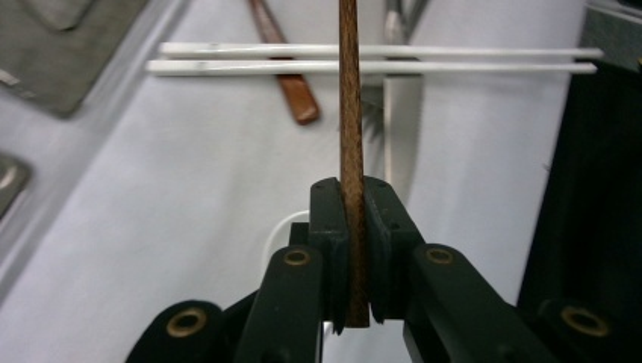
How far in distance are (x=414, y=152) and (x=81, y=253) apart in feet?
0.603

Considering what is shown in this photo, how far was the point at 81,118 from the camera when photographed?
186 mm

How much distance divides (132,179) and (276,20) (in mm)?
128

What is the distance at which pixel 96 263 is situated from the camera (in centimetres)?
16.6

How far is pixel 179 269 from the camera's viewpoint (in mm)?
166

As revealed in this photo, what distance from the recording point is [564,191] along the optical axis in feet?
0.673

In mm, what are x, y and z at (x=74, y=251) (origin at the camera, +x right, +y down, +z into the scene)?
(-126, 36, 167)

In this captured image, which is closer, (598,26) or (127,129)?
(127,129)

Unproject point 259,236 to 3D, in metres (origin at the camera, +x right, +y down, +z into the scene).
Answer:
(-0.032, 0.028, 0.171)

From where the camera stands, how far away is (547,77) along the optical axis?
19.9 centimetres

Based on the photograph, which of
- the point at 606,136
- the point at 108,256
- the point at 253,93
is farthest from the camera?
the point at 606,136

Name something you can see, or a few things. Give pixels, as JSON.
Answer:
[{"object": "brown chopstick", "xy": [349, 114]}]

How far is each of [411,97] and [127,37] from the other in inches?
6.78

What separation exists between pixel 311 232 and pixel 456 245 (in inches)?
4.74

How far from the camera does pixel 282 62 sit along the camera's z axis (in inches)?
7.30

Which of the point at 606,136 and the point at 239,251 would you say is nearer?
the point at 239,251

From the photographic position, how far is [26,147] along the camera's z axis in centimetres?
18.0

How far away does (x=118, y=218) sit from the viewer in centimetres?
17.2
